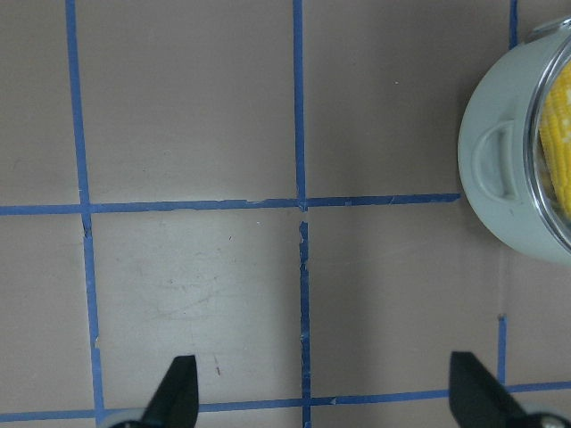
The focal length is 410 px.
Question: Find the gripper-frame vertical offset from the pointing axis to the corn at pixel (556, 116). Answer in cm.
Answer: You'd move 12.5 cm up.

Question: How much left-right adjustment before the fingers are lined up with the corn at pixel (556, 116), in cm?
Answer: 24.1 cm to the right or so.

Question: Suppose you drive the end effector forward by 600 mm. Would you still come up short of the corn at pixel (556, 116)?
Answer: No

